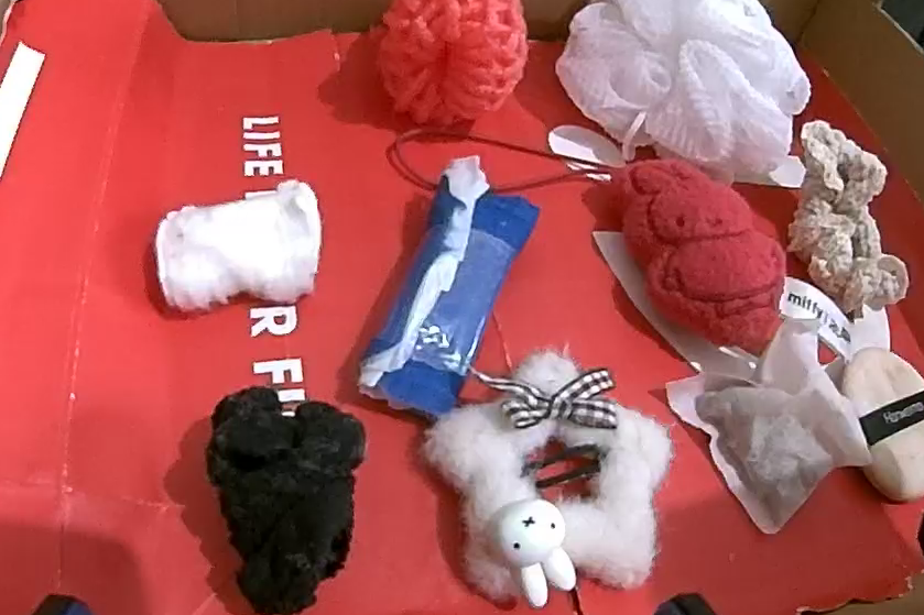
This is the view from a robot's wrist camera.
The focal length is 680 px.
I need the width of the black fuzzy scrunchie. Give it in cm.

2.6 cm.

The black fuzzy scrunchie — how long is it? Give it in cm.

4.1 cm.

